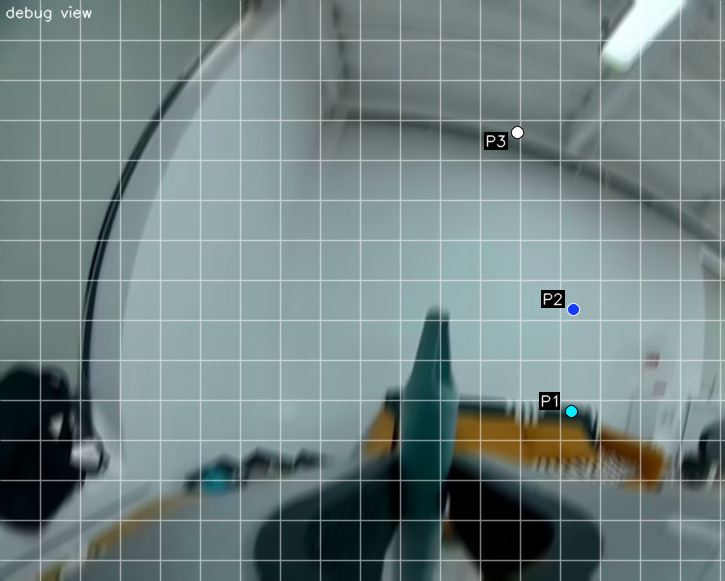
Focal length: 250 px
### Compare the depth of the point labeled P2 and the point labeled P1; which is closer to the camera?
Looks like the point labeled P1.

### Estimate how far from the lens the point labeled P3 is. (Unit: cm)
Depth: 157 cm.

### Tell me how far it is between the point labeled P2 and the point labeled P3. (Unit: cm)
They're about 143 cm apart.

